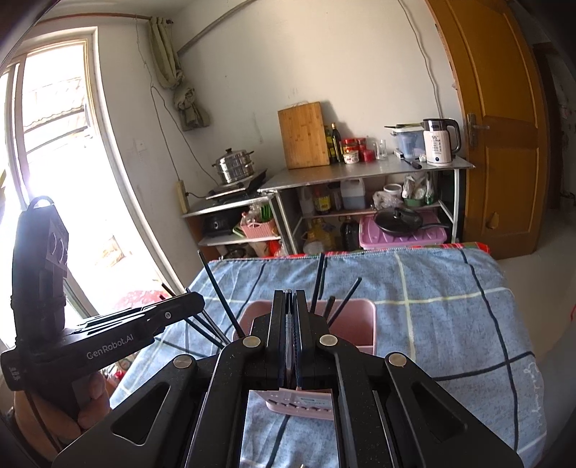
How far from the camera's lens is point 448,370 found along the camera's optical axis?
0.206 meters

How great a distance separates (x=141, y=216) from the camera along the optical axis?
1.196m

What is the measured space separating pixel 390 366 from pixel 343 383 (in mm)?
19

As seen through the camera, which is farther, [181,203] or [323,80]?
[181,203]

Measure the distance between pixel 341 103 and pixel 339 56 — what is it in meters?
0.354

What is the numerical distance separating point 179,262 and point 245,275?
1105mm

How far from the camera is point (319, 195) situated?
1.475m

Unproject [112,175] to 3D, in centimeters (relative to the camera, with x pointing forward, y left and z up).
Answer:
(102.0, 108.4, 41.2)

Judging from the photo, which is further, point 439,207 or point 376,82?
point 439,207

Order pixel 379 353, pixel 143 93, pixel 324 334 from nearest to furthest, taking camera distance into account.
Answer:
pixel 324 334 < pixel 379 353 < pixel 143 93

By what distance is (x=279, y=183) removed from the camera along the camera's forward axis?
123.3 cm

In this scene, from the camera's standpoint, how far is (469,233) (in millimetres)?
1046

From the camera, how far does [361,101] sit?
1173 millimetres

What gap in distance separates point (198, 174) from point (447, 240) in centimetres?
180.7

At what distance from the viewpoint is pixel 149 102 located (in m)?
1.096

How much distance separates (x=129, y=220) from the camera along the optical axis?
118.6 cm

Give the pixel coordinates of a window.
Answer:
(53, 162)

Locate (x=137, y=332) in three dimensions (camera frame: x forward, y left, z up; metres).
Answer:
(0.097, 0.084, -0.051)
